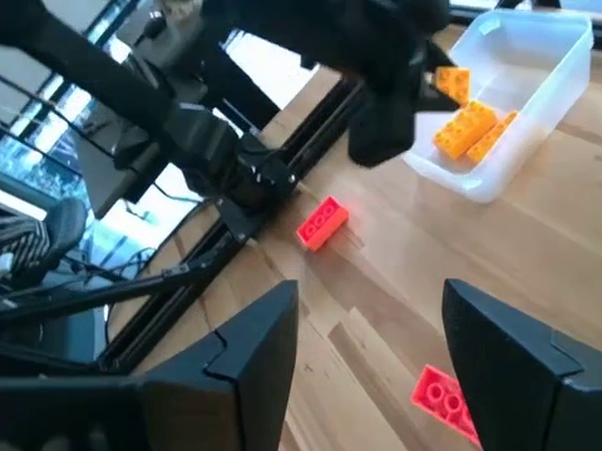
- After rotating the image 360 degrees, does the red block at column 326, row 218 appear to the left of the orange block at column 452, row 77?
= yes
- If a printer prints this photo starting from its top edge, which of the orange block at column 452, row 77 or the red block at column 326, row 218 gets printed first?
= the orange block
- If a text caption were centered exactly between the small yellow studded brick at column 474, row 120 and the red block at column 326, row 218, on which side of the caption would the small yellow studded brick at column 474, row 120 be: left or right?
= right
